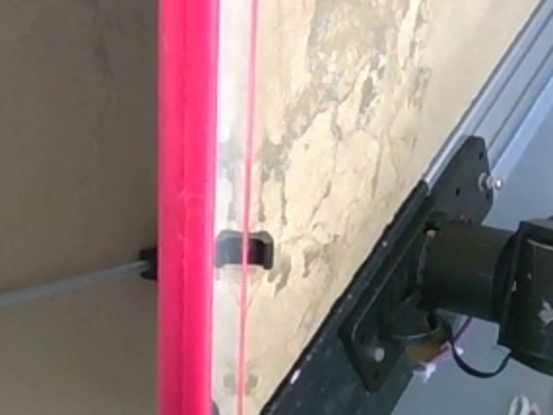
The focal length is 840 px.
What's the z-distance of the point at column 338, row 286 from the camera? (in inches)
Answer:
Estimated at 20.6 inches.
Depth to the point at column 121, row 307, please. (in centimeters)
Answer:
Looks like 36.7 centimeters.
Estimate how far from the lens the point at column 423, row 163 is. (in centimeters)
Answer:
Approximately 58.4 centimeters.
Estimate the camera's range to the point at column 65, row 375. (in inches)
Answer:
Around 13.6 inches.
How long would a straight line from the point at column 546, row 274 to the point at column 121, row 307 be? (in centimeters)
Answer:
I'd say 26.6 centimeters.
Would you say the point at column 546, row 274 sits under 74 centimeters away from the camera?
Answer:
yes
